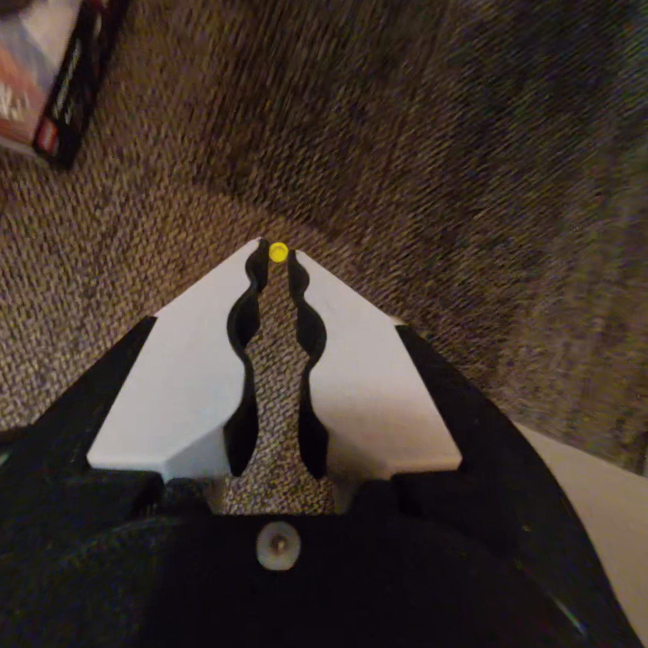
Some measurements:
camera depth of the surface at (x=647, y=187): 492 mm.
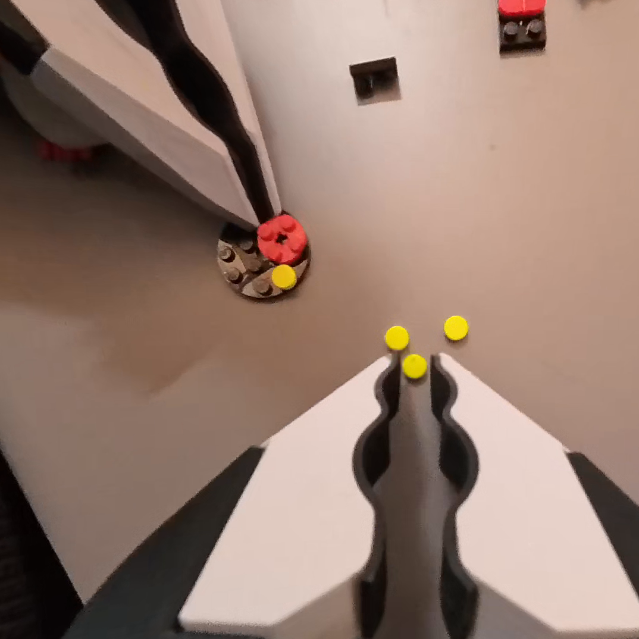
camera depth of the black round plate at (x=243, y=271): 180 mm.
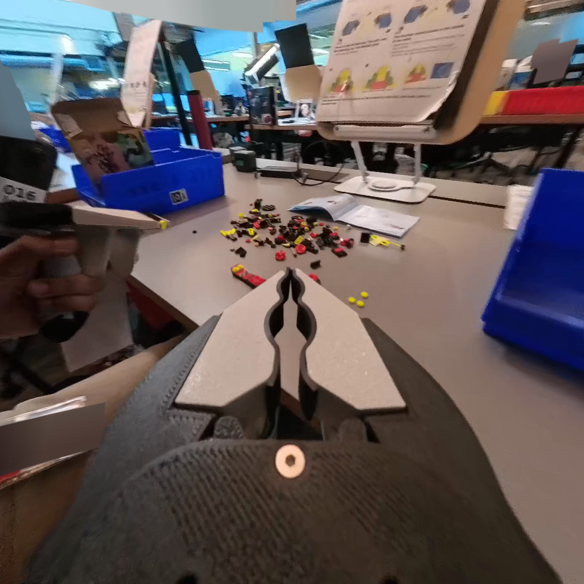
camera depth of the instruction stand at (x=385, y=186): 629 mm.
